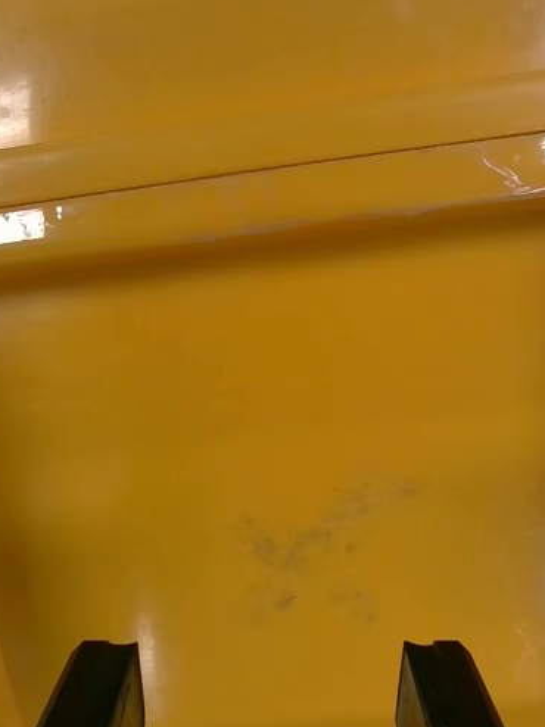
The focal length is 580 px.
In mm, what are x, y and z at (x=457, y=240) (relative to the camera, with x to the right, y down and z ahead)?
(71, -47, 223)

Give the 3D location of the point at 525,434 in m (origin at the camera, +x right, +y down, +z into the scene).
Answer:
(0.104, 0.030, 0.238)

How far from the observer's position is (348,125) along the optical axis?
6.11 inches

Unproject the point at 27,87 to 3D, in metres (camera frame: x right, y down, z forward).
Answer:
(-0.091, -0.102, 0.216)

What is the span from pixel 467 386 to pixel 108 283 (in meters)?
0.149

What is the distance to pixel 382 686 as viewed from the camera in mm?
265

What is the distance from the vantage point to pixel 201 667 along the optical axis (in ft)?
0.873

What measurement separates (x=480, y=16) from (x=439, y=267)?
0.289 ft

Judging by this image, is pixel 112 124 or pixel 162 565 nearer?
pixel 112 124

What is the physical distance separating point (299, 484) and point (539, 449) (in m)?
0.101

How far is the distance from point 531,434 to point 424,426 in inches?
1.73

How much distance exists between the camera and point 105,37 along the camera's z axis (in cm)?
21.1

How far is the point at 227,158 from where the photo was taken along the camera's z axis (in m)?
0.158

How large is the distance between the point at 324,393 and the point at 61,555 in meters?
0.138

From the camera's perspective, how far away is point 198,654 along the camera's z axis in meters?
0.265

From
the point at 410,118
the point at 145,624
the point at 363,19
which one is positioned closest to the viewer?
the point at 410,118

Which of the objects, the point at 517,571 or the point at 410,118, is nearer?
the point at 410,118

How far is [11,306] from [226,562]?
0.141m

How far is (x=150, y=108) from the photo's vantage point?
8.49 inches

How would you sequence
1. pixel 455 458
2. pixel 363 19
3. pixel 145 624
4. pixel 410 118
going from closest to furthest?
pixel 410 118 → pixel 363 19 → pixel 455 458 → pixel 145 624

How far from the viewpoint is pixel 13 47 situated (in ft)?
0.699

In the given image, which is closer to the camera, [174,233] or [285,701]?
[174,233]

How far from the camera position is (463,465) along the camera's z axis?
0.242 metres
